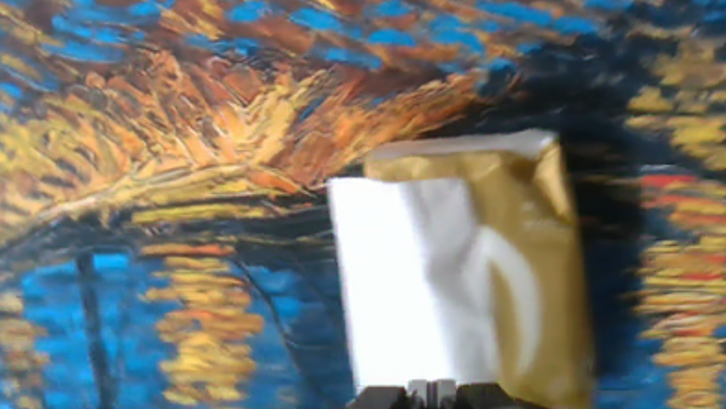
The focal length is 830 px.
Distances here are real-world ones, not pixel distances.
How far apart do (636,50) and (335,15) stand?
5.84 inches

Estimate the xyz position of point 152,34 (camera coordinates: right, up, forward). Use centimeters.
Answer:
(-10.6, 8.7, 43.5)

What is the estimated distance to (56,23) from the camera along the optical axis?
44.4 centimetres

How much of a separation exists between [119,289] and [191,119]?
100 millimetres

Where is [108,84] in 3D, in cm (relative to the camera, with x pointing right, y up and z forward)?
(-13.0, 6.2, 44.4)

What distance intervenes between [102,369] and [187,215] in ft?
0.320

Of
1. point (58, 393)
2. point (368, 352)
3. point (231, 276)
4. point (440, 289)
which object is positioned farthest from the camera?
point (58, 393)

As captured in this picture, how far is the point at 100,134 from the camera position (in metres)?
0.449

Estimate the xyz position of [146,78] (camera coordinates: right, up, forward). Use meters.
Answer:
(-0.110, 0.065, 0.439)

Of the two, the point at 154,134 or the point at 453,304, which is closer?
the point at 453,304

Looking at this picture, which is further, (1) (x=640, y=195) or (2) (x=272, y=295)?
(2) (x=272, y=295)

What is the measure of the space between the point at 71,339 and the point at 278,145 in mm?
157

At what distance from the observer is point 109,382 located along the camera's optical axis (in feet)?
1.542

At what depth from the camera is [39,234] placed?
1.524 feet

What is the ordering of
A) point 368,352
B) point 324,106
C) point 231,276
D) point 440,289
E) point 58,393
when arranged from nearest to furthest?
point 440,289 → point 368,352 → point 324,106 → point 231,276 → point 58,393

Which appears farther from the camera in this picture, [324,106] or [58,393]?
[58,393]

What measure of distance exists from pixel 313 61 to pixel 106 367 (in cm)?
19.9

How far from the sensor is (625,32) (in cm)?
38.7

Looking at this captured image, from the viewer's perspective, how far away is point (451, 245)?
0.350m

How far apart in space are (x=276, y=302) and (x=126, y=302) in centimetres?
8.1

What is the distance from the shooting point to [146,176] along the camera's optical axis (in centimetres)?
44.8

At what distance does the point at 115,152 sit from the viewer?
449 millimetres

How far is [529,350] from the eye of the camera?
364mm
